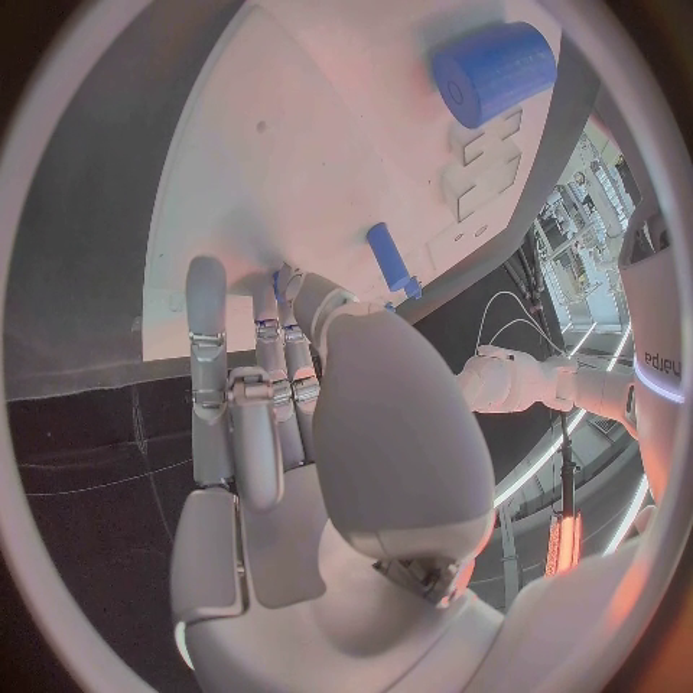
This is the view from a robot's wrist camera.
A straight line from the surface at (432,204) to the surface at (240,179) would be 16 centimeters long.
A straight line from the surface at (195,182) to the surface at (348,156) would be 8 centimeters long.
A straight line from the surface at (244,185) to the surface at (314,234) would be 6 centimeters long.
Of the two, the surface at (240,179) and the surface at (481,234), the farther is the surface at (481,234).
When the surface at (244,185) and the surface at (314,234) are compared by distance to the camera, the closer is the surface at (244,185).
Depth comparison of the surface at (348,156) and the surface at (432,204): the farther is the surface at (432,204).
